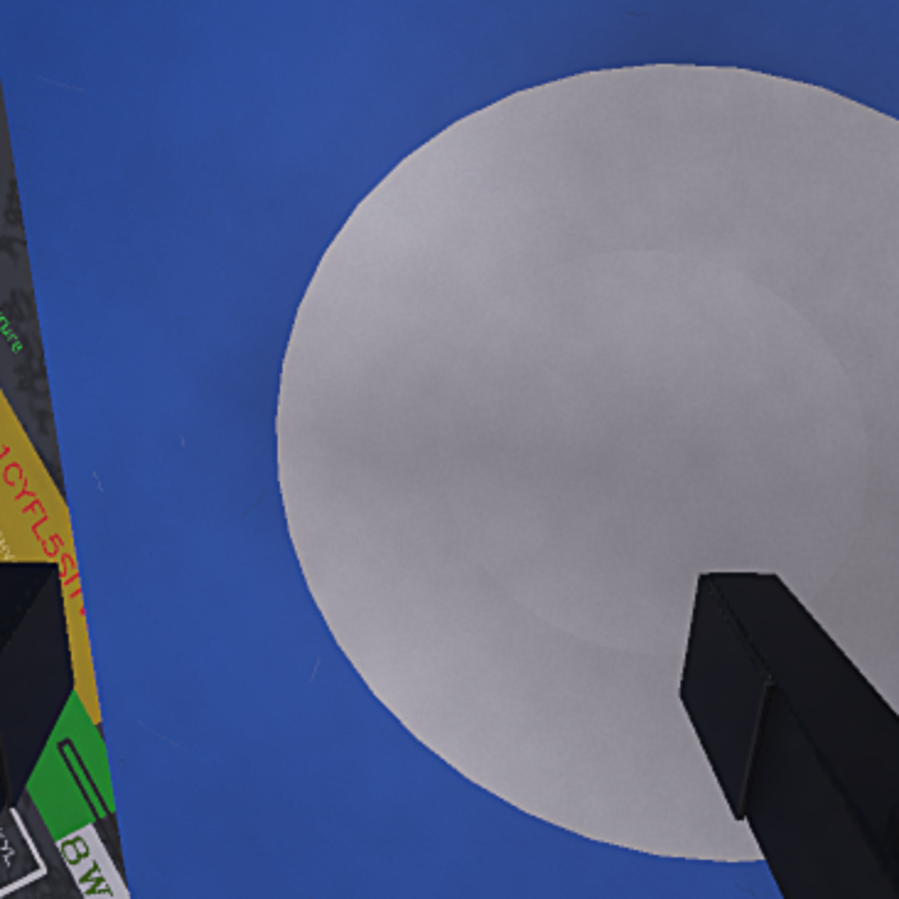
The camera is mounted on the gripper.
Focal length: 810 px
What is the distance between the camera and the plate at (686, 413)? 16.8 centimetres
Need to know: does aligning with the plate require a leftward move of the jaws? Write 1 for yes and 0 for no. 0
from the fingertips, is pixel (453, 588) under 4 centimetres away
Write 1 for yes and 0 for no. 0
